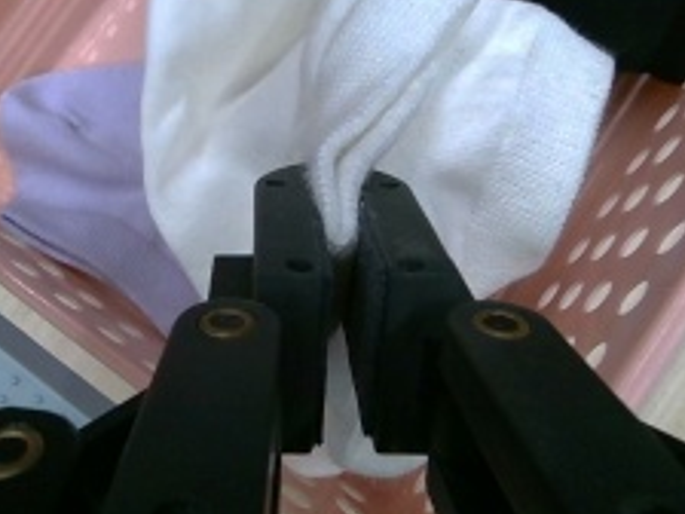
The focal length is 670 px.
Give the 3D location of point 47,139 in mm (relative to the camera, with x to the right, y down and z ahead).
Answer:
(-93, -37, 199)

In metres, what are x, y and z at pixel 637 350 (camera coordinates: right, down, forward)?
(0.055, 0.017, 0.130)

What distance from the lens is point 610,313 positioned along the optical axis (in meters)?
0.149

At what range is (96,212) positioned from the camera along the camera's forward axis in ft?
0.668

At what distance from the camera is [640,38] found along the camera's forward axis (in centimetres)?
18.5

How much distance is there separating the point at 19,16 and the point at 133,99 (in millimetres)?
50

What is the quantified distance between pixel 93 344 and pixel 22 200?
7.0 cm

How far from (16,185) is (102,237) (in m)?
0.038

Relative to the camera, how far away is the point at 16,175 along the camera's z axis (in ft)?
0.685

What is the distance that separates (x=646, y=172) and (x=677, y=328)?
0.065 metres

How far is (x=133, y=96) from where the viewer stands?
0.211 meters

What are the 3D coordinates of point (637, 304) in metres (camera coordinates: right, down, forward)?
(0.060, 0.009, 0.142)

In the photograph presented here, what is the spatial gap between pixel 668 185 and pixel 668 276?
0.123 ft

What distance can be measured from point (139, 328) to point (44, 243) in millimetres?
39

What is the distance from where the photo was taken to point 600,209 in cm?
19.6

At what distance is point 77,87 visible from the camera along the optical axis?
0.209 m

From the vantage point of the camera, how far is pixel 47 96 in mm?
205

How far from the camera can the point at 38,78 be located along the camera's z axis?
20.5 cm
